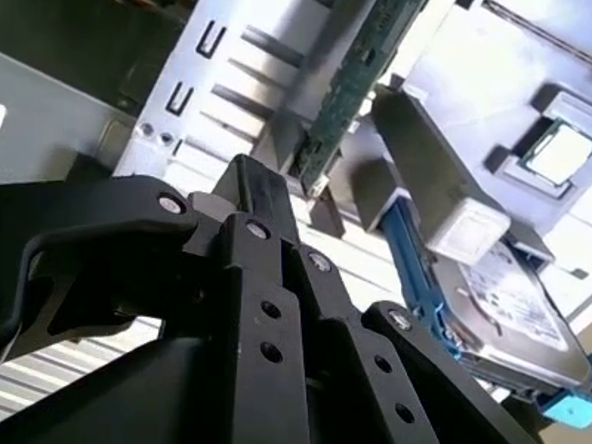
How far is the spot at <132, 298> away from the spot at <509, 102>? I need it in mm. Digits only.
326

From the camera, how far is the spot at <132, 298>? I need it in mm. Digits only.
109

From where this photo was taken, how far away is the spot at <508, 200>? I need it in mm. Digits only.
416

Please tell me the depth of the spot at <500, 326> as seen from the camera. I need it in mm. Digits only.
315

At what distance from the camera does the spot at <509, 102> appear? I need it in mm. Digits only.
378

